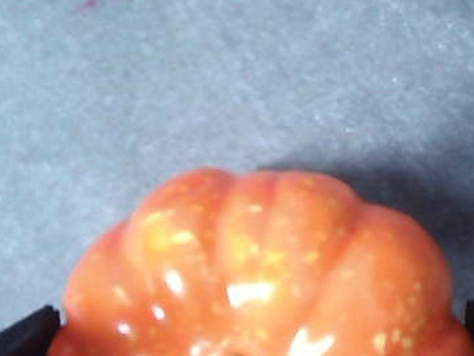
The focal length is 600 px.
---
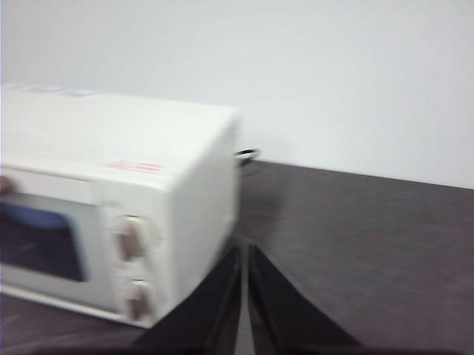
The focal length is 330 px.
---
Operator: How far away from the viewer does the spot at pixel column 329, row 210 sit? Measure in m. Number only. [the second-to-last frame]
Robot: 0.102
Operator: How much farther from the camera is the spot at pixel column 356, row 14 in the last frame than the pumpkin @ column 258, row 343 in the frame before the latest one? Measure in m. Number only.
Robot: 0.478
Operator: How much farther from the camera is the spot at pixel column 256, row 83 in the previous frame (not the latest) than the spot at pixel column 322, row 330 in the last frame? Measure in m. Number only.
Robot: 0.081
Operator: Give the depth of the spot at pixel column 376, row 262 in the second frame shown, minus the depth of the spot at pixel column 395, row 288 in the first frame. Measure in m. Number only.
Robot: 0.382
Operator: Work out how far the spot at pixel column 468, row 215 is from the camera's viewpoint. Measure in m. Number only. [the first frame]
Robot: 0.144
